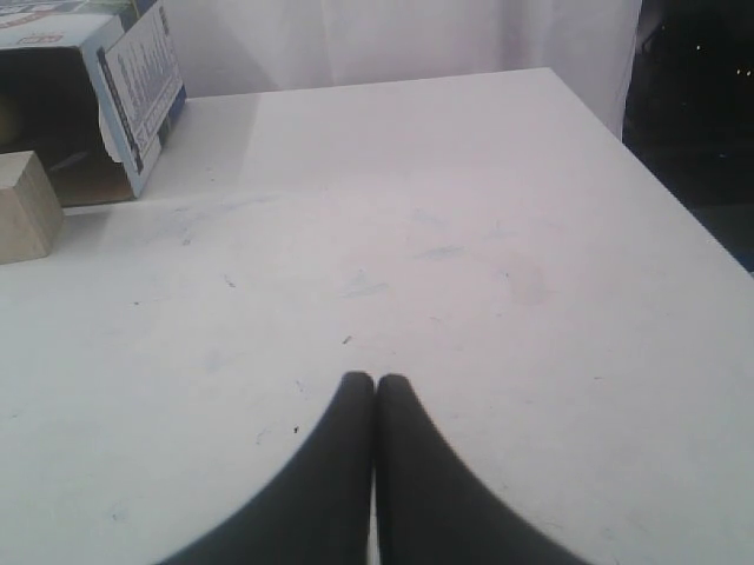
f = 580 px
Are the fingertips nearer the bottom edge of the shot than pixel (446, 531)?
no
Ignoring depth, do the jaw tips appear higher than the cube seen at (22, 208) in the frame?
no
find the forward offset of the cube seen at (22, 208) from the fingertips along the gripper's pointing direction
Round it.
0.25 metres
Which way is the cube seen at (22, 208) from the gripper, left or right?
left
